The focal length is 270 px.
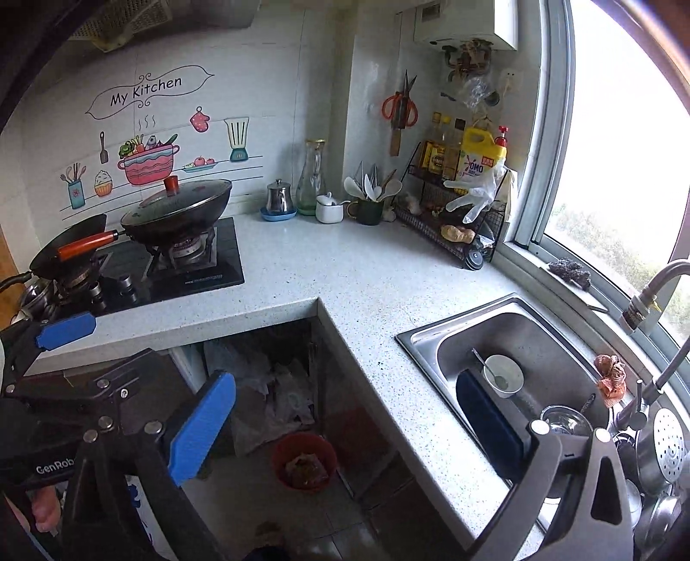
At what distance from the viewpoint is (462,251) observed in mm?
689

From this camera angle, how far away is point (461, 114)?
640mm

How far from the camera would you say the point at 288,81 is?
67.0cm

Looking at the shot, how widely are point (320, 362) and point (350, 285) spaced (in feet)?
0.722

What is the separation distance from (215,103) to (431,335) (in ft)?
3.050

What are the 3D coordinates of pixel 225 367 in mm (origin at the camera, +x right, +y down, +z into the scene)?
(-370, 224, 719)

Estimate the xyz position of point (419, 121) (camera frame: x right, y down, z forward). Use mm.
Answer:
(255, -610, 760)

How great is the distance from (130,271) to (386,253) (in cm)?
72.2

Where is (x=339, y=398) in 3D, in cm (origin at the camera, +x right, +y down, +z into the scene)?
(-1.9, 25.2, 60.0)

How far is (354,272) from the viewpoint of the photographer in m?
0.620

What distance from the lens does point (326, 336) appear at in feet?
1.720

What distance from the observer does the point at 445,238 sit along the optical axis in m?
0.733

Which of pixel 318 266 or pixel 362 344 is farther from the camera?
pixel 318 266

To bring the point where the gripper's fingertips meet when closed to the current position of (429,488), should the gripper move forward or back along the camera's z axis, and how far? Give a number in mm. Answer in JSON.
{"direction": "forward", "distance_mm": 132}

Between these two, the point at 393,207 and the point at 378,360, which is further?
the point at 393,207

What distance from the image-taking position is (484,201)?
579 millimetres

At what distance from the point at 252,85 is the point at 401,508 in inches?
49.19

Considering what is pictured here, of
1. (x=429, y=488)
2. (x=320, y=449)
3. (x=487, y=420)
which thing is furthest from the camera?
(x=320, y=449)

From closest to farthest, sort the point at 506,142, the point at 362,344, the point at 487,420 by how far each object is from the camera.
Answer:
the point at 487,420, the point at 362,344, the point at 506,142

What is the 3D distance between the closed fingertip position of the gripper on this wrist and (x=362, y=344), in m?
0.315

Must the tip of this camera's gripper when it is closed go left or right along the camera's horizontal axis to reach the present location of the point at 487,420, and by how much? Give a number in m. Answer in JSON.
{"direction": "right", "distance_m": 0.047}

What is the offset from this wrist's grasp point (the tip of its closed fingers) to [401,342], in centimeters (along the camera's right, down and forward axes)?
(9.3, 4.7, 31.3)

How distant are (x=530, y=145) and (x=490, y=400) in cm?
76.7

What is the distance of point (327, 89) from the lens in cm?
74.0

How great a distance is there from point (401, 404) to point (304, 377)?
0.583 meters

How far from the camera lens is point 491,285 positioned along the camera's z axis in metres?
0.629
